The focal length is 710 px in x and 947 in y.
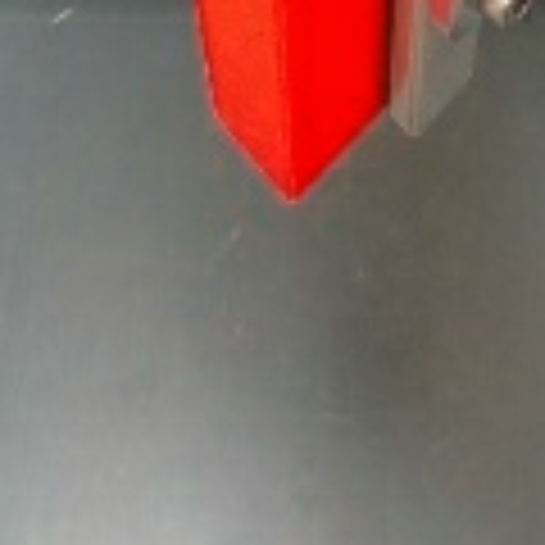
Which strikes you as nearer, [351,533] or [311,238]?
[351,533]

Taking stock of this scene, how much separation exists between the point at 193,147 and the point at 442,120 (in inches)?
3.68

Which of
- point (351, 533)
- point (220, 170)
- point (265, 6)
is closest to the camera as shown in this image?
point (265, 6)

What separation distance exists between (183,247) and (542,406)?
0.123 m

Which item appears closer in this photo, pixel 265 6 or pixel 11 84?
pixel 265 6

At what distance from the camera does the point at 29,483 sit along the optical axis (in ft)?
0.716

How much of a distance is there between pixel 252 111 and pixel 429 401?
120mm

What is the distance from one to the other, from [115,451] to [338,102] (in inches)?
5.10

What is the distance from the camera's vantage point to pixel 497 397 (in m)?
0.221

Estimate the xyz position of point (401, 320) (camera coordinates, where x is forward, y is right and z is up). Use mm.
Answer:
(232, 43, -12)

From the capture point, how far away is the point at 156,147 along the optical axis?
261 millimetres

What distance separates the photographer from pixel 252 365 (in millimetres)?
229

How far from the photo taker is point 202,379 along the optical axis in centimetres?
22.8

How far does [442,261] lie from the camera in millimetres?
240

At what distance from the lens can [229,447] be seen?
219mm

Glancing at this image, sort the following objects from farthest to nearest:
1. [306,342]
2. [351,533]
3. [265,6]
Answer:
[306,342] → [351,533] → [265,6]

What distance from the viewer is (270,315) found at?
235 mm

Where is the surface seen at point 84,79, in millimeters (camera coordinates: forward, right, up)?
(274, -72, 56)

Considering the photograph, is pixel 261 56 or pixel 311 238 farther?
pixel 311 238

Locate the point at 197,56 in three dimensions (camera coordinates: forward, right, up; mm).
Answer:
(277, -29, 64)

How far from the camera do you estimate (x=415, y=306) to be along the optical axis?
0.234 metres

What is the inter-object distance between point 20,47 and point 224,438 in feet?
0.480

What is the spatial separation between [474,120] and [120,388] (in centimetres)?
14.5
